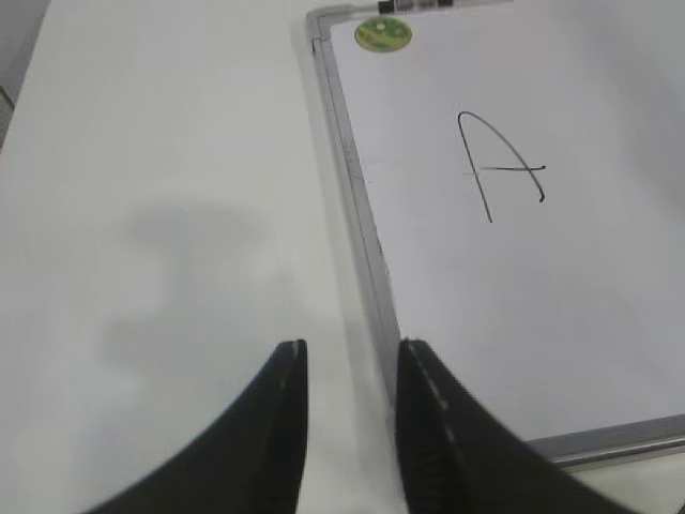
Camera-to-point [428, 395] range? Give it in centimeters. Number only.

9.1

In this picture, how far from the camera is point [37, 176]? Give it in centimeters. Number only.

45.8

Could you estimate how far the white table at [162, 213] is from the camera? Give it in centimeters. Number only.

43.2

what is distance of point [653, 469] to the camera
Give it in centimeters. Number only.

30.7

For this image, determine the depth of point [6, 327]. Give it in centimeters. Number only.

37.3

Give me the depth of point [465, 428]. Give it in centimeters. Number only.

8.1

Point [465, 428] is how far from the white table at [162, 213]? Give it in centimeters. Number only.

39.1

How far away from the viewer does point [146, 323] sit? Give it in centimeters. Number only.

37.4

